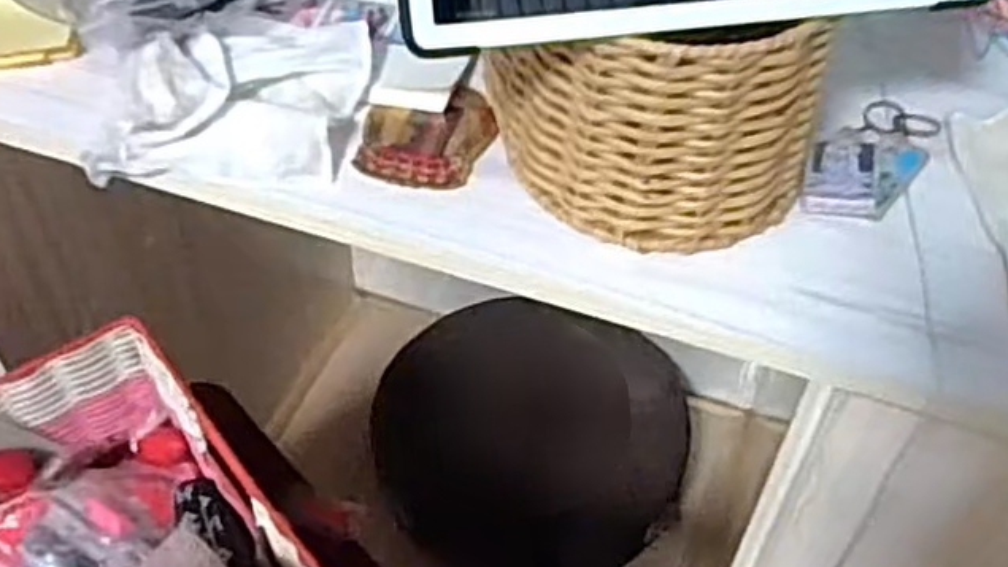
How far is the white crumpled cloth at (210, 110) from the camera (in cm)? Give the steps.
Opposite edges: (104, 101), (365, 99)
Actual size ≈ 13.2 cm
Size in pixels = sqrt((365 - 104)^2 + (101 - 99)^2) = 261 px
Focal length ≈ 1040 px
Depth = focal length * actual size / size in pixels = 1040 * 13.2 / 261 = 52.6 cm
